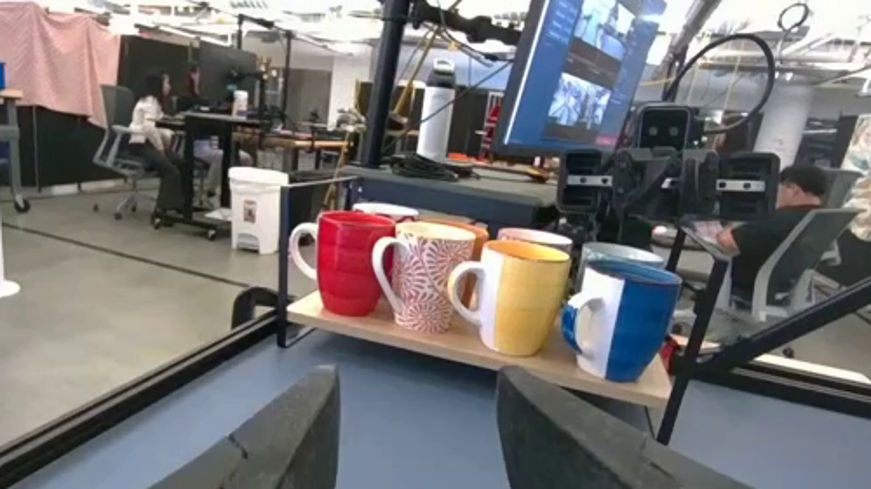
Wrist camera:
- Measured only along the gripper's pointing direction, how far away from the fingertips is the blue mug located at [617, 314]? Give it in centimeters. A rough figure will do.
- Roughly 37 cm.
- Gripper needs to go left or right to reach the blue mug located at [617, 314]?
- It's right for the blue mug located at [617, 314].
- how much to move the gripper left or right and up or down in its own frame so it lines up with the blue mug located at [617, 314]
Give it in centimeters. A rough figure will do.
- The gripper should go 21 cm to the right and 14 cm down.
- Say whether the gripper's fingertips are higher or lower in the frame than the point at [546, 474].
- In the frame, the gripper's fingertips appear higher than the point at [546, 474].
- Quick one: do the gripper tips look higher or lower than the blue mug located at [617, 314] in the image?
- In the image, the gripper tips appear lower than the blue mug located at [617, 314].
